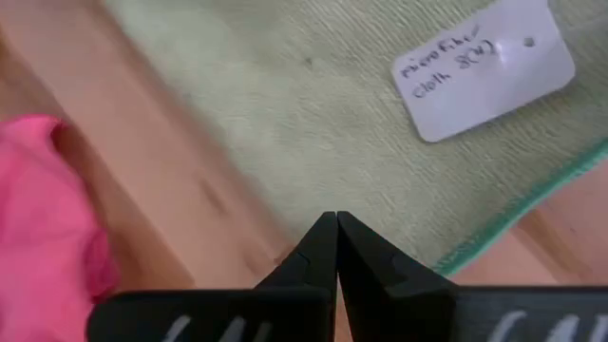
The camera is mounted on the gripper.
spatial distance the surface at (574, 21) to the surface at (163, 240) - 8.1in
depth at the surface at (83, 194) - 6.9in
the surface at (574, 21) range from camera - 4.4in
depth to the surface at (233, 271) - 6.2in
